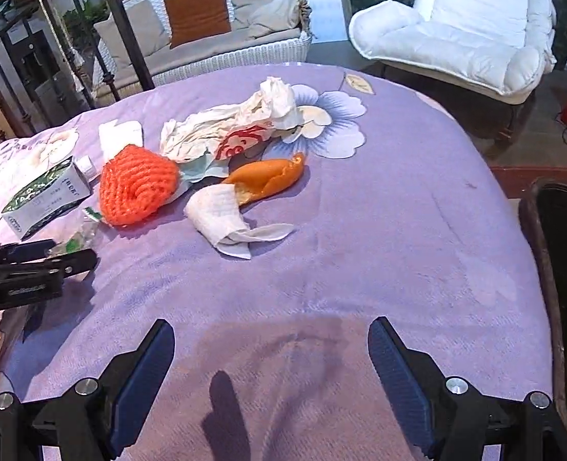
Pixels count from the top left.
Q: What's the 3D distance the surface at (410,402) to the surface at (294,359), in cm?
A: Roughly 8.2cm
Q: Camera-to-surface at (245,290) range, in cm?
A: Roughly 19.3cm
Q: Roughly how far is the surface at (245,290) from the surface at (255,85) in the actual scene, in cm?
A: Roughly 28.8cm
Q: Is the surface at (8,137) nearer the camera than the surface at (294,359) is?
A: Nope
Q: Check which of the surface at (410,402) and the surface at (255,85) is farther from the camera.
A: The surface at (255,85)
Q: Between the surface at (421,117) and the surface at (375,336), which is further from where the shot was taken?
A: The surface at (421,117)
